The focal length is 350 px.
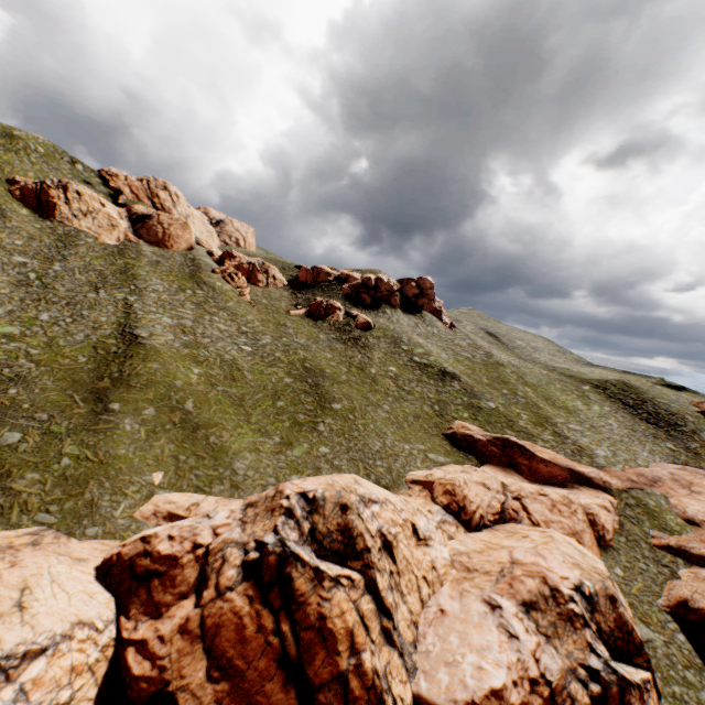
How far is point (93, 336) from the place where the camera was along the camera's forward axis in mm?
36688

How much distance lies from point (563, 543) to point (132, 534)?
94.4 feet

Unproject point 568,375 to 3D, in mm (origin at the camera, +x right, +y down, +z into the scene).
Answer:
(42601, 4444, 69375)

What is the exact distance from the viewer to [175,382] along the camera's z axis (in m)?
34.3

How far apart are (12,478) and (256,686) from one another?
20283 millimetres

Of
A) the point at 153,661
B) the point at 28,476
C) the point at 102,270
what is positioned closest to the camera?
the point at 153,661

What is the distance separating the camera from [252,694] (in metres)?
15.4

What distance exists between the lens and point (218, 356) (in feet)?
136

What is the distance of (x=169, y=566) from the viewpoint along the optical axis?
699 inches

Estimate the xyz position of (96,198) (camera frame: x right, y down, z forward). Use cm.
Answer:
(-4164, -2498, 5731)

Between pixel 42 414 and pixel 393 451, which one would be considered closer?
pixel 42 414

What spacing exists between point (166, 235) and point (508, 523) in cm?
6374

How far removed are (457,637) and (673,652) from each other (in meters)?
18.0

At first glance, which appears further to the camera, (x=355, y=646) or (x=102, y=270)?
(x=102, y=270)

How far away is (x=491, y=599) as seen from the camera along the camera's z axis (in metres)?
20.9

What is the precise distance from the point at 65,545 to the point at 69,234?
160 feet

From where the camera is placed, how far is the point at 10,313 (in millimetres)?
35125

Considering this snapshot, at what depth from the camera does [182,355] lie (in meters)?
38.5

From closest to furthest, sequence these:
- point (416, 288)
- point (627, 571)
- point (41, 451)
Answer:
point (41, 451)
point (627, 571)
point (416, 288)

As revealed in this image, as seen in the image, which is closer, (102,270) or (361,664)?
(361,664)

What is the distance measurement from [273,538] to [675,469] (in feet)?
169

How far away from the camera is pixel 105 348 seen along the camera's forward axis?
1404 inches

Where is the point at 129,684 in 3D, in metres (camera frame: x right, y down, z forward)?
(-9.43, 14.04, 14.90)
